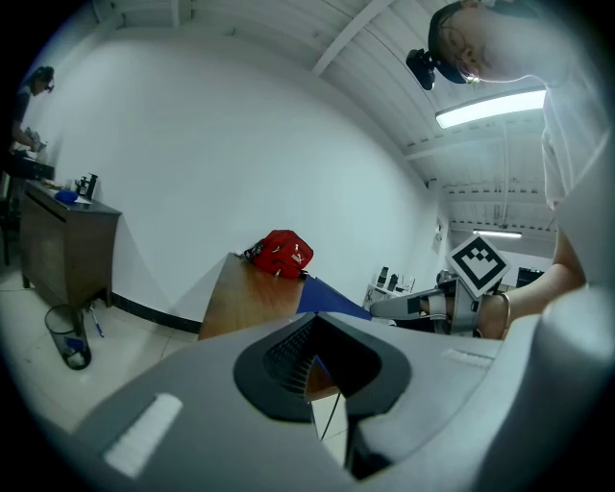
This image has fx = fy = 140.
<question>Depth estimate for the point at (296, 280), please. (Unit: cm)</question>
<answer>88.7 centimetres</answer>
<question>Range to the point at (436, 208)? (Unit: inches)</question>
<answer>78.3 inches</answer>
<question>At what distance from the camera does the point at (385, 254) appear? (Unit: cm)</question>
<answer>169.1 centimetres</answer>
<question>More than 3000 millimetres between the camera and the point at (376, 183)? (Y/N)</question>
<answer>N</answer>
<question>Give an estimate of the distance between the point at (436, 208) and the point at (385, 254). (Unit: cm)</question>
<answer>147.6 centimetres</answer>
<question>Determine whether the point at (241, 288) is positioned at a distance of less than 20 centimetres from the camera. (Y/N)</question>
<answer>N</answer>
